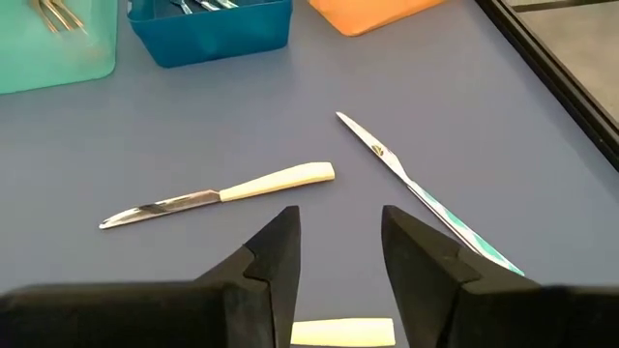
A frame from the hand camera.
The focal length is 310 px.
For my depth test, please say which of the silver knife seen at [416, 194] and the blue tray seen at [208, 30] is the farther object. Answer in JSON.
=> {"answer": "blue tray"}
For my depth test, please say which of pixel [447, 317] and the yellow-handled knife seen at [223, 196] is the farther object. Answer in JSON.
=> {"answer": "yellow-handled knife seen at [223, 196]"}
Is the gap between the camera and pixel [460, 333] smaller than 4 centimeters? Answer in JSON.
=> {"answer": false}
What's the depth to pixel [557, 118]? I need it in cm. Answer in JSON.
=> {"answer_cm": 35.7}
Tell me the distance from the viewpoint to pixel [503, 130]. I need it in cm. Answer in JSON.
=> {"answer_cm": 34.6}
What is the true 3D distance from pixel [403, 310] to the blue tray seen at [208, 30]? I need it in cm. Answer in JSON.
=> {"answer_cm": 36.2}
